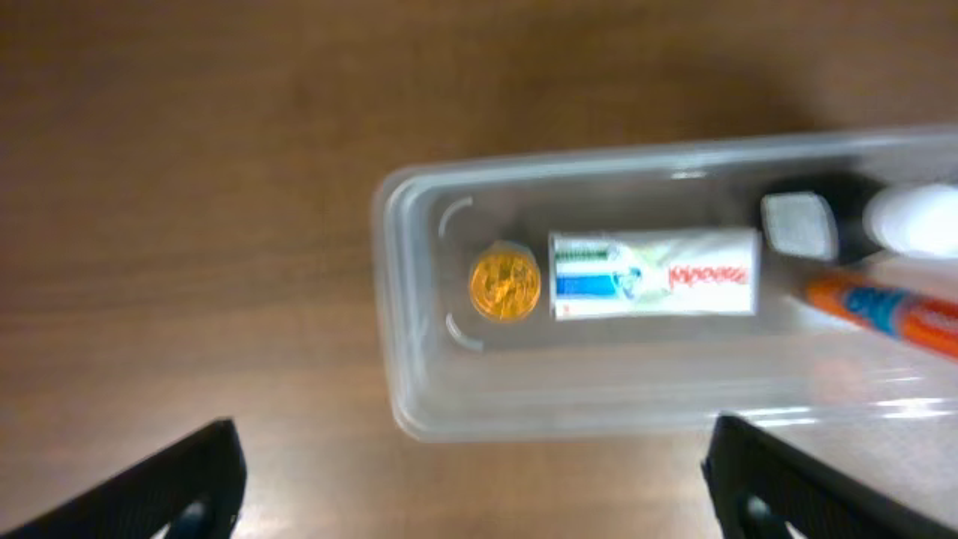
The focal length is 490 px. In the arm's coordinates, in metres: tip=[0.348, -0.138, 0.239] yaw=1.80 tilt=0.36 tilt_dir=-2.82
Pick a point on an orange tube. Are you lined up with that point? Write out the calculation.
Orange tube: at (913, 316)
Spot straight below the gripper: (491, 296)
Error right in the picture ~ 0.214 m
Error up in the picture ~ -0.003 m
Picture right, in the arm's axes = (cos(yaw), sin(yaw)) = (cos(1.80), sin(1.80)) = (-0.227, 0.974)
Picture up, in the arm's axes = (-sin(yaw), cos(yaw)) = (-0.974, -0.227)
Move = error right * picture right + error up * picture up = 0.214 * (-0.227, 0.974) + (-0.003) * (-0.974, -0.227) = (-0.046, 0.209) m
New position = tip + move = (0.348, -0.138) + (-0.046, 0.209) = (0.302, 0.071) m
Distance to move = sqrt((-0.046)**2 + 0.209**2) = 0.214 m
Lined up (within 0.02 m)? 0.214 >= 0.02, so no
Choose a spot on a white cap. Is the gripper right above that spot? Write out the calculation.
White cap: at (913, 211)
Spot straight below the gripper: (491, 296)
Error right in the picture ~ 0.187 m
Error up in the picture ~ 0.050 m
Picture right, in the arm's axes = (cos(yaw), sin(yaw)) = (cos(1.80), sin(1.80)) = (-0.227, 0.974)
Picture up, in the arm's axes = (-sin(yaw), cos(yaw)) = (-0.974, -0.227)
Move = error right * picture right + error up * picture up = 0.187 * (-0.227, 0.974) + 0.050 * (-0.974, -0.227) = (-0.091, 0.171) m
New position = tip + move = (0.348, -0.138) + (-0.091, 0.171) = (0.257, 0.033) m
Distance to move = sqrt((-0.091)**2 + 0.171**2) = 0.194 m
Lined up (within 0.02 m)? 0.194 >= 0.02, so no
